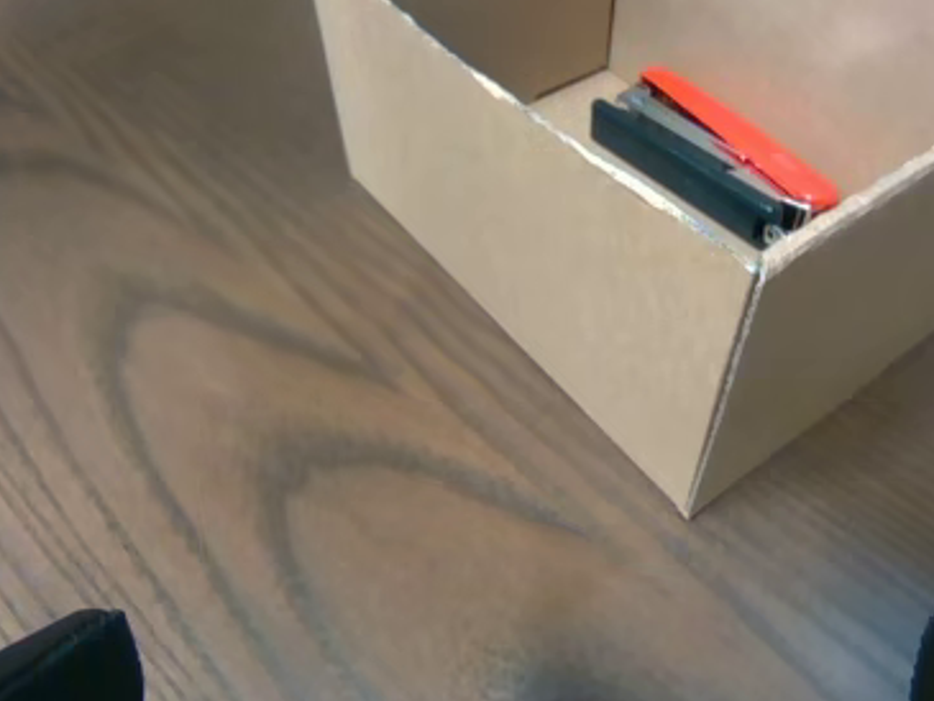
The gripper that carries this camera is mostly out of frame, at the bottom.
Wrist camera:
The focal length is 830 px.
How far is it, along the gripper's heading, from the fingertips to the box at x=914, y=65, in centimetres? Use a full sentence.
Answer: In the gripper's forward direction, the gap from the tips to the box at x=914, y=65 measures 19.8 centimetres.
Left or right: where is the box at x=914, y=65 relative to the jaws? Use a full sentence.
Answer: Compared with the jaws, the box at x=914, y=65 is off to the right.
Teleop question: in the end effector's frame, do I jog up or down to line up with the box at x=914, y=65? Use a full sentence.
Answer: In the gripper frame, pointing straight at the box at x=914, y=65 requires the gripper to move up.
